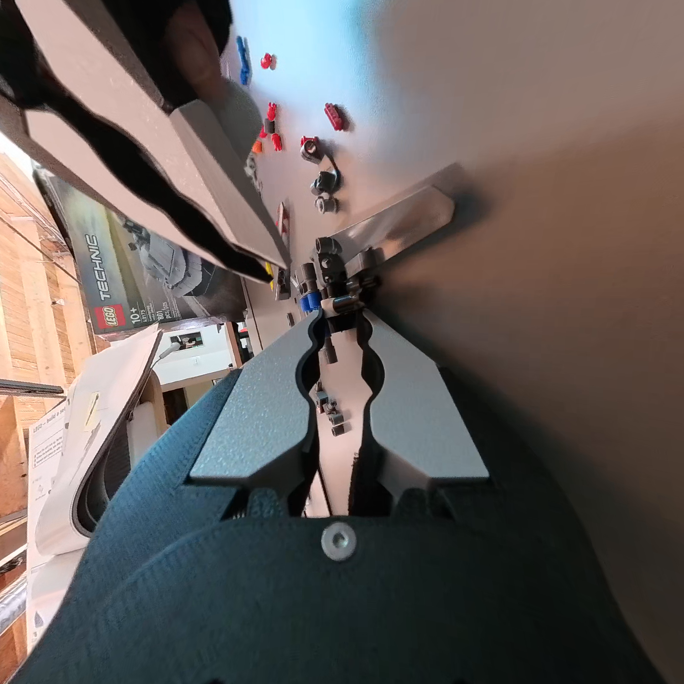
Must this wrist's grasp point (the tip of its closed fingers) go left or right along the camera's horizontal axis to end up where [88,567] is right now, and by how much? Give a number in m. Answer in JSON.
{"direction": "left", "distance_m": 0.044}

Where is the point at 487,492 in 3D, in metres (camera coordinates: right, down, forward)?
(0.031, 0.032, 0.060)

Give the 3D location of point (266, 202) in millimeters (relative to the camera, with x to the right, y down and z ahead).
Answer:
(-74, -136, 280)

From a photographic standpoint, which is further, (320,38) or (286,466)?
(320,38)

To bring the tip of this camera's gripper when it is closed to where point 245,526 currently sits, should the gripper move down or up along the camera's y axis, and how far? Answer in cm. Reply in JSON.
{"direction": "down", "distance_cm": 4.8}

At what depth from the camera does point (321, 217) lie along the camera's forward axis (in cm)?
17.4

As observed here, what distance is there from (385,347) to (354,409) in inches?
3.95

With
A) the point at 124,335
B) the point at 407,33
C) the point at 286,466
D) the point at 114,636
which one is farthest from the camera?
the point at 124,335

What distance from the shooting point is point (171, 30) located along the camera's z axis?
0.089 meters

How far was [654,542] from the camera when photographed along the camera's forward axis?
0.060m

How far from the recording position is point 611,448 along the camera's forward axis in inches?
2.52

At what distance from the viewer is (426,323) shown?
110 mm

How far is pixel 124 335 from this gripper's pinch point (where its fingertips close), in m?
0.561

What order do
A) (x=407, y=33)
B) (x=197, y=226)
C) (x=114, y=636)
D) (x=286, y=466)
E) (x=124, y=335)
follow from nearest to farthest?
(x=114, y=636) → (x=286, y=466) → (x=407, y=33) → (x=197, y=226) → (x=124, y=335)

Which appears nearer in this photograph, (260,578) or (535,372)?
(260,578)

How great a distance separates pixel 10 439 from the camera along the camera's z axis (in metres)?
3.364

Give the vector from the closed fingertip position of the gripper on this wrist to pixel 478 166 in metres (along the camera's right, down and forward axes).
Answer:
(0.037, -0.032, -0.074)

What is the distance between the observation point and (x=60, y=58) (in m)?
0.084

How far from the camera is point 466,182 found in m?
0.082

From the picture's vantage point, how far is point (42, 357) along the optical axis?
14.719ft

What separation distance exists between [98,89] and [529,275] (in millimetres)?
137

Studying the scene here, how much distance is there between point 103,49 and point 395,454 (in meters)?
0.132

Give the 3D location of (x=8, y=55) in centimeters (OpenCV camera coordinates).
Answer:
(-11.1, -9.5, 9.5)

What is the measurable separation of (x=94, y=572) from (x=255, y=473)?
0.096ft

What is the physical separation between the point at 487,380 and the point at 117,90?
143 millimetres

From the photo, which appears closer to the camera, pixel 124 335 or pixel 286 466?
pixel 286 466
